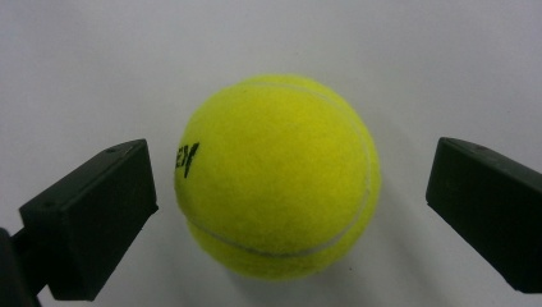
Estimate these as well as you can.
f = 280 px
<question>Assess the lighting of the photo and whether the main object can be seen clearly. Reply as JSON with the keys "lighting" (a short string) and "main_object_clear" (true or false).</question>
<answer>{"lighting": "soft and slightly dim", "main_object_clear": true}</answer>
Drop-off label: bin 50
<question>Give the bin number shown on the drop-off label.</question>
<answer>The drop-off label gives bin 50.</answer>
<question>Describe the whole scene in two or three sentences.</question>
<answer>A bright yellow-green tennis ball with a pale curved seam and some dark lettering rests on a plain, pale grey surface. Two dark, blocky gripper fingers reach in from the left and right sides, with the ball between them.</answer>
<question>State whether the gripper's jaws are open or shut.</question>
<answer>The gripper's jaws are open.</answer>
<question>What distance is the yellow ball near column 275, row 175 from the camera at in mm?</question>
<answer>66 mm</answer>
